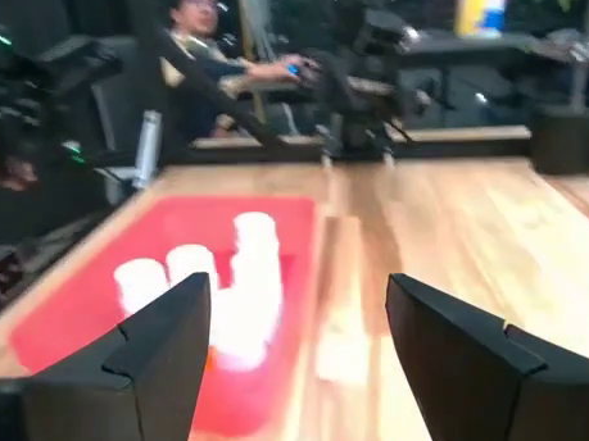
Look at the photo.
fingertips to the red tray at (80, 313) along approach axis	200 millimeters
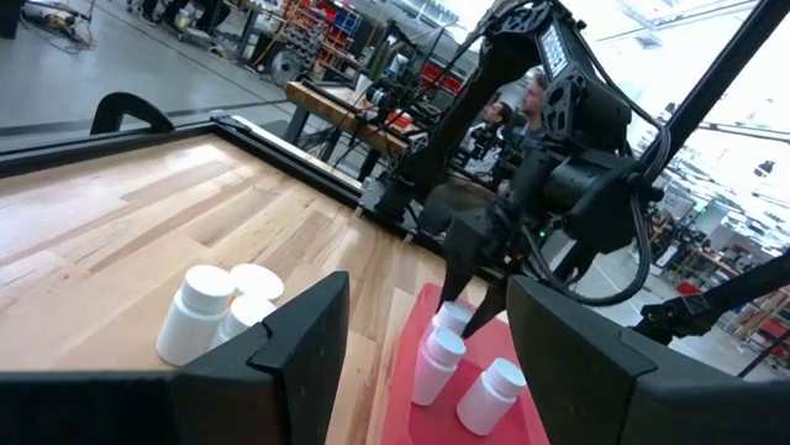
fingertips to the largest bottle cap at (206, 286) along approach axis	156 millimeters
